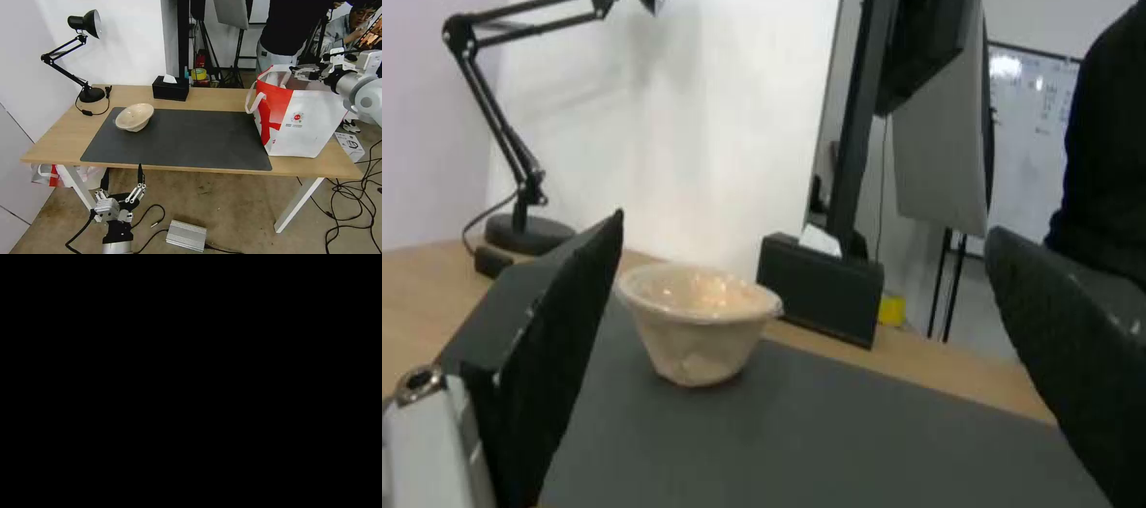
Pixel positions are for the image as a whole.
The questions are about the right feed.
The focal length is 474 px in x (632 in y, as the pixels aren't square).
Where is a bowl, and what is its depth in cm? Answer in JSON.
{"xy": [697, 320], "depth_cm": 42.6}
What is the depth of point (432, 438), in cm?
6.9
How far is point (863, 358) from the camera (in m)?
0.700
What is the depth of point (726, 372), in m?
0.486
